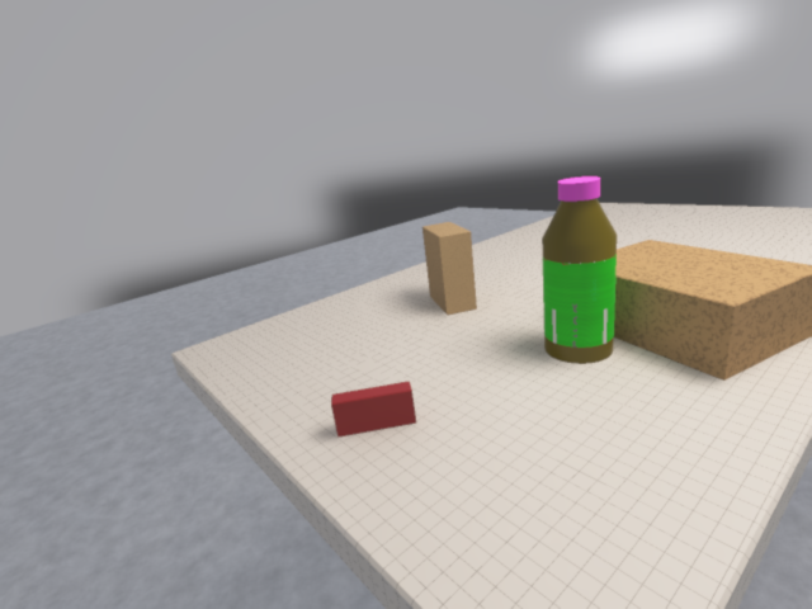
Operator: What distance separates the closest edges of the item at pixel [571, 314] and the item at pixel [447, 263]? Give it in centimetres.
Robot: ~10.9 cm
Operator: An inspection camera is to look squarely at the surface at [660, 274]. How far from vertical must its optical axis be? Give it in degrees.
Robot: ~0°
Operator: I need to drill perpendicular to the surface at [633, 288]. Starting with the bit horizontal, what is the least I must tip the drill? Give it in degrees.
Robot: ~1°
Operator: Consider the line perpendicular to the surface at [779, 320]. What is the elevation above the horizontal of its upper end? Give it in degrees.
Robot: ~0°
